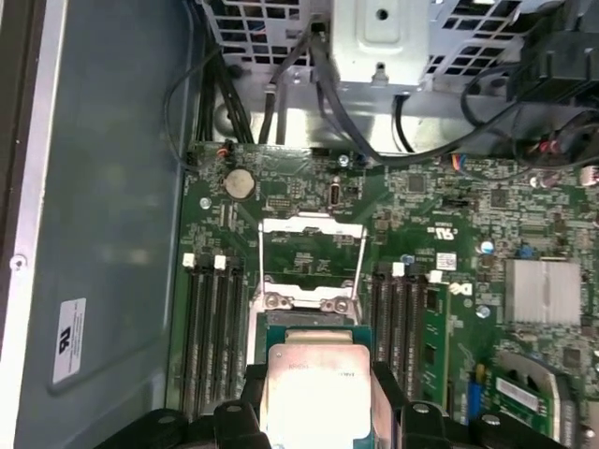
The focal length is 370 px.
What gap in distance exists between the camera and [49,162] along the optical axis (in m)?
0.111

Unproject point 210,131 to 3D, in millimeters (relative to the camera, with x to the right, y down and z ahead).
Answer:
(-65, -73, 278)

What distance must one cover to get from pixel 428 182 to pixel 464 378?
0.442ft

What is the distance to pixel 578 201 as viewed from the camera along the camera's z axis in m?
0.257

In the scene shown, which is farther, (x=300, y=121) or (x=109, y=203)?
(x=300, y=121)

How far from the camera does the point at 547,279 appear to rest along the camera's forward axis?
244mm

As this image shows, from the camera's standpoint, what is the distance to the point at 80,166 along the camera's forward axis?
139 millimetres

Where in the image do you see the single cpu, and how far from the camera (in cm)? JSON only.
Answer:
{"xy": [314, 374], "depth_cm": 14.9}

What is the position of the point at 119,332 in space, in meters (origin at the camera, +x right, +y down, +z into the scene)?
(-0.089, 0.052, 0.184)

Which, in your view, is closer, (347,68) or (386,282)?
(347,68)

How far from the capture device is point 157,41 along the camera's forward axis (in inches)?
8.07

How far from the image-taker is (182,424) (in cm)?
10.1

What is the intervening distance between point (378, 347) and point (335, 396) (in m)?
0.105

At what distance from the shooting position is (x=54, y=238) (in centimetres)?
12.8

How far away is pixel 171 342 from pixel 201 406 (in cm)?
4.6

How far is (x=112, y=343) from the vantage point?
177 millimetres

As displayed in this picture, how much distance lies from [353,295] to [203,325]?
0.335 feet

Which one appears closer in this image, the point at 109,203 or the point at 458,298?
the point at 109,203
